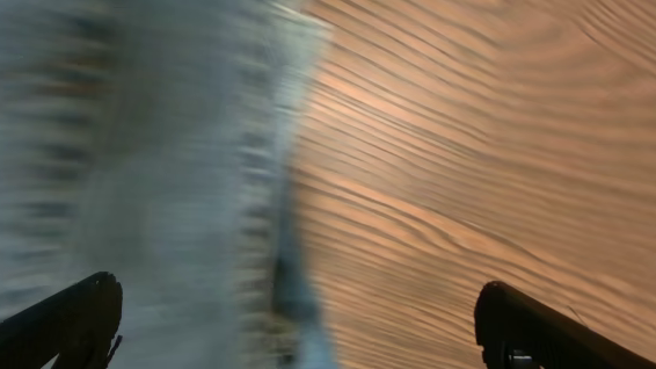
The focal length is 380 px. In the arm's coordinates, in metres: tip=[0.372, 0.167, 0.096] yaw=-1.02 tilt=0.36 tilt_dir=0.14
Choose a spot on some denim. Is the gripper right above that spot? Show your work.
Denim: at (106, 129)
Going straight down, the gripper lands at: (270, 202)
Error right in the image ≈ -0.077 m
Error up in the image ≈ 0.037 m
Image right, in the arm's axes = (cos(yaw), sin(yaw)) = (cos(-1.02), sin(-1.02)) = (0.523, -0.852)
Image up, in the arm's axes = (-sin(yaw), cos(yaw)) = (0.852, 0.523)
Move = error right × image right + error up × image up = -0.077 × (0.523, -0.852) + 0.037 × (0.852, 0.523) = (-0.009, 0.085) m
Goal = tip + move = (0.372, 0.167) + (-0.009, 0.085) = (0.363, 0.252) m
Length of the move = √((-0.009)² + 0.085²) = 0.085 m
Lined up (within 0.02 m)? 0.085 ≥ 0.02, so no
